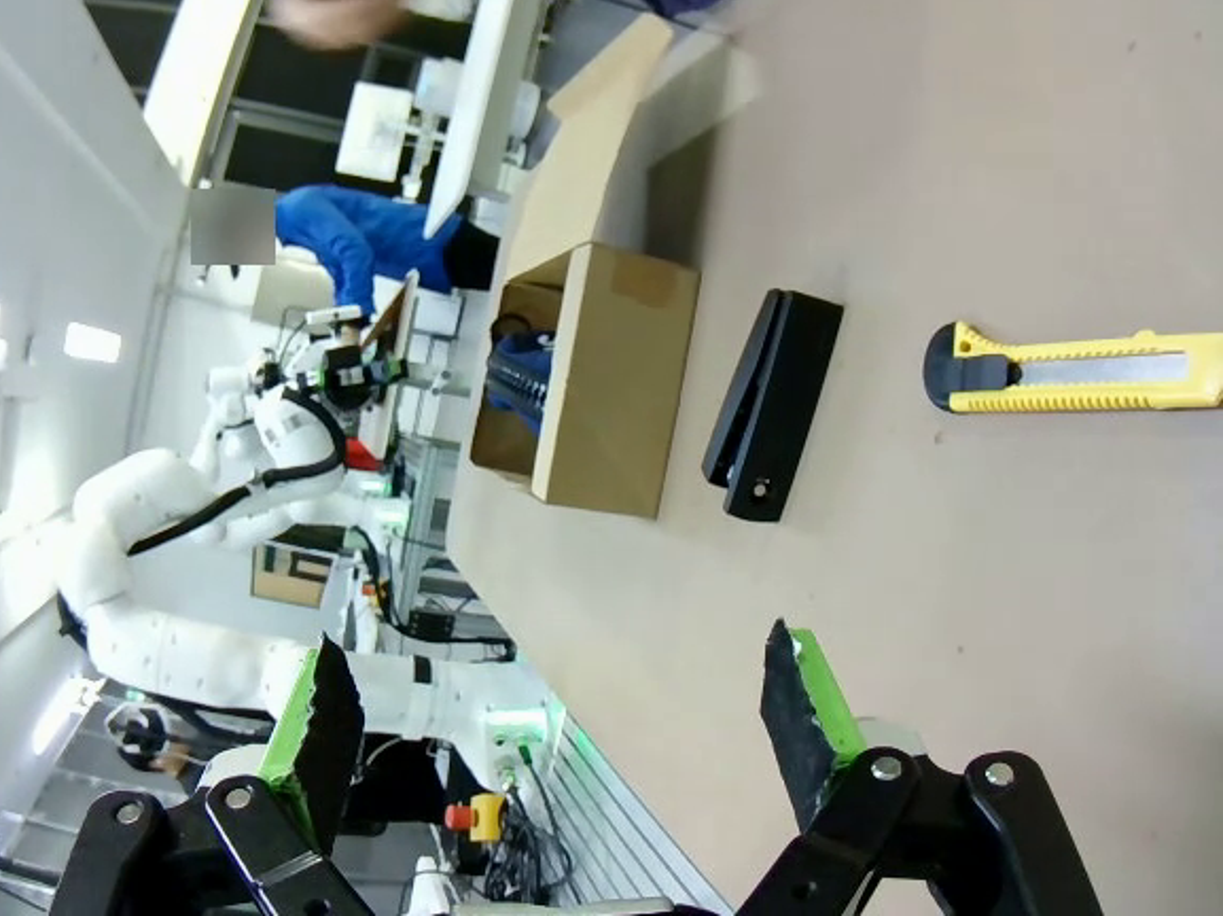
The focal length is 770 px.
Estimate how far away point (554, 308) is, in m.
0.733
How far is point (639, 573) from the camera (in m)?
0.550
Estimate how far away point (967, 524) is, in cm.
27.5
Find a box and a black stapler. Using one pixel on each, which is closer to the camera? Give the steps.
Box: at (617, 306), depth ≈ 52.1 cm
Black stapler: at (759, 437), depth ≈ 39.1 cm
Comparison: 39.1 < 52.1
Closer to the camera: black stapler
